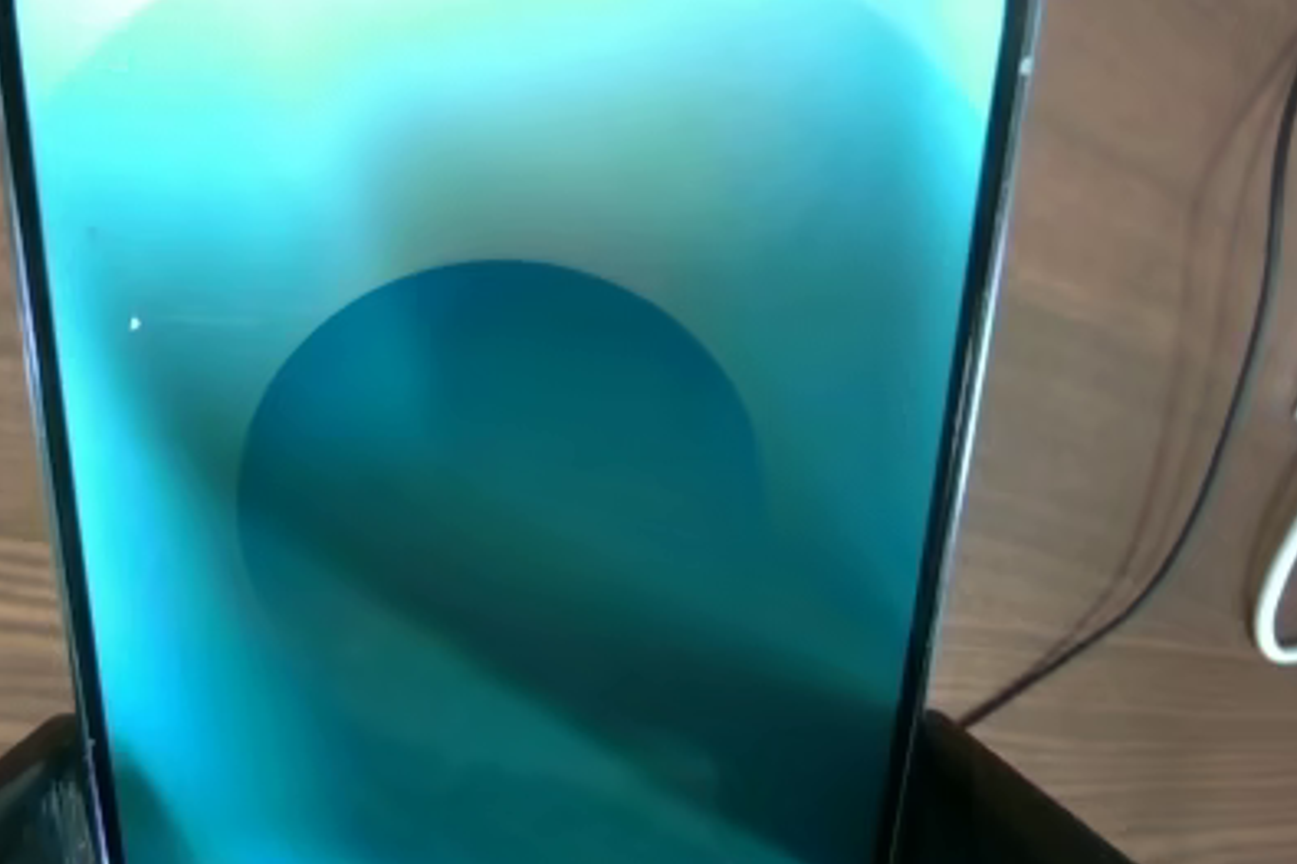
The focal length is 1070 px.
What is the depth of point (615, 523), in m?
0.085
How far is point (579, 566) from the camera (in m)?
0.086
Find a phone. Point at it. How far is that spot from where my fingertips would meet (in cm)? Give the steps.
Where the fingertips would meet: at (487, 777), depth ≈ 9.5 cm
Phone: at (507, 136), depth ≈ 7.6 cm
Ahead = object depth − fingertip depth = 7.6 − 9.5 = -1.9 cm
Right of the fingertips ≈ 0.2 cm
Down from the fingertips ≈ -5.2 cm
Total distance = √(ahead² + right² + down²) = √((-1.9)² + 0.2² + (-5.2)²) = 5.5 cm
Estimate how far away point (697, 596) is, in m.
0.088
